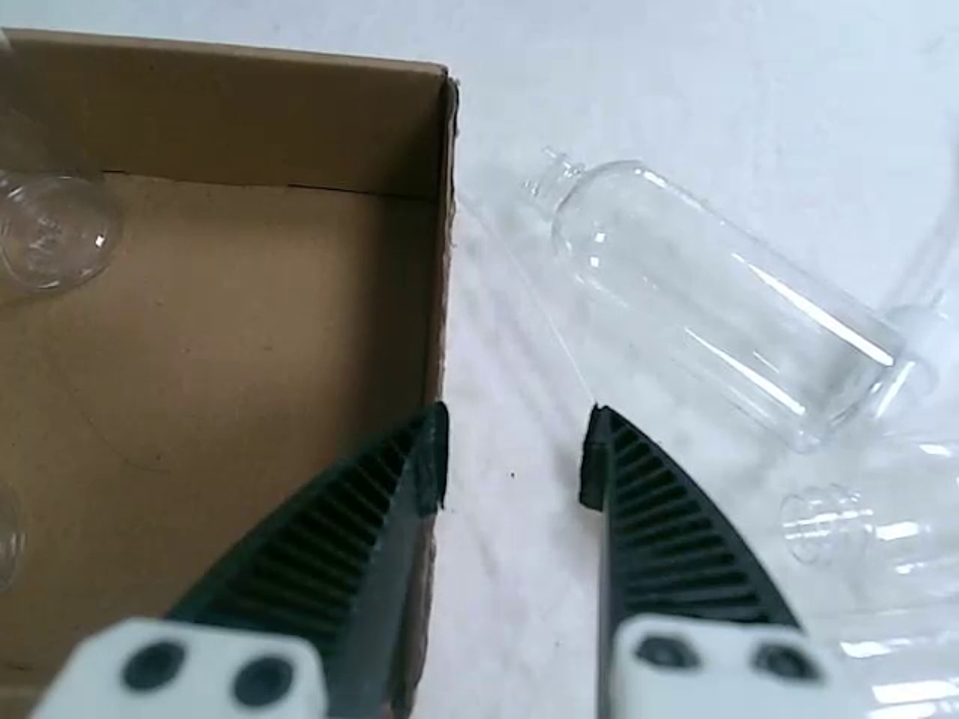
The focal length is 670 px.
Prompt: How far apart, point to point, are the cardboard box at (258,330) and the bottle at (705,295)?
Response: ~5.6 inches

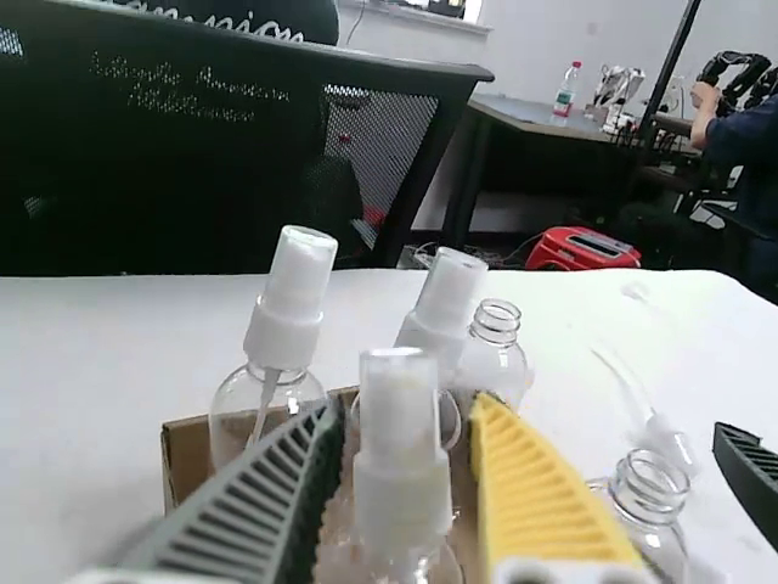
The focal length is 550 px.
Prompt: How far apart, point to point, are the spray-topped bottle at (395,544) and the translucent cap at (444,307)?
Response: ~3.3 inches

